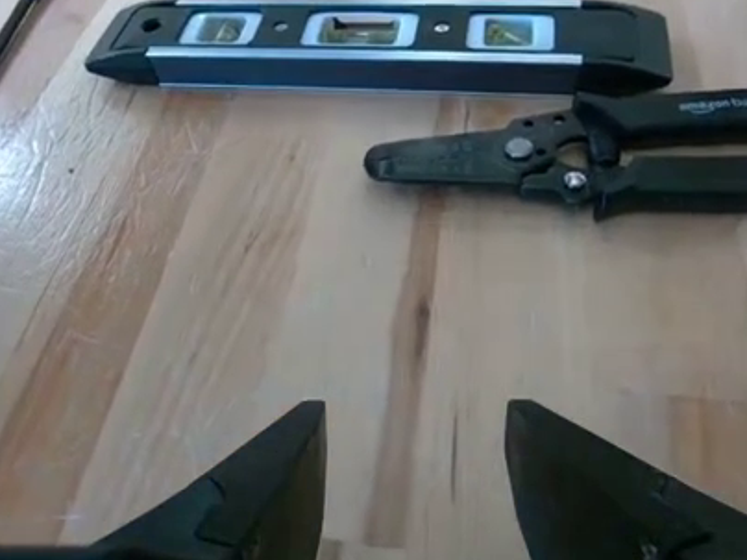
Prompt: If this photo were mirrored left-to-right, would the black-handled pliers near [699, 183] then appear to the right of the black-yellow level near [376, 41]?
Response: no

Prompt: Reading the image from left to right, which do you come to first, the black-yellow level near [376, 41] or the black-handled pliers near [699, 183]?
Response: the black-yellow level

